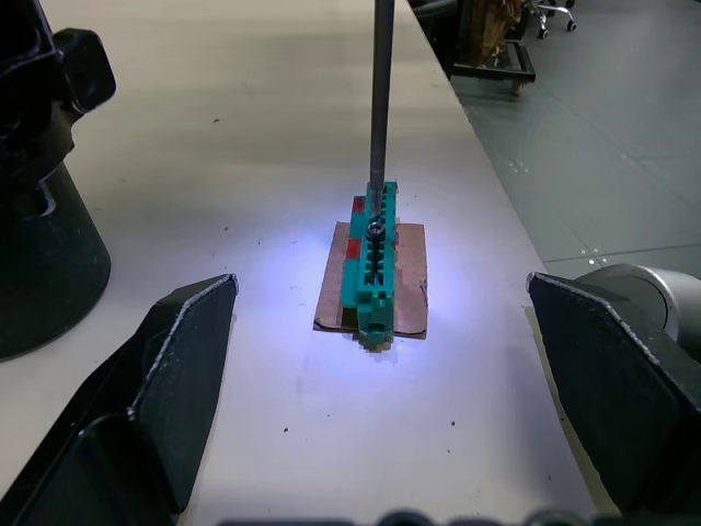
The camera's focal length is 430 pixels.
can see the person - No.
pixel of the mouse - Not visible.
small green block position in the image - x=371, y=263
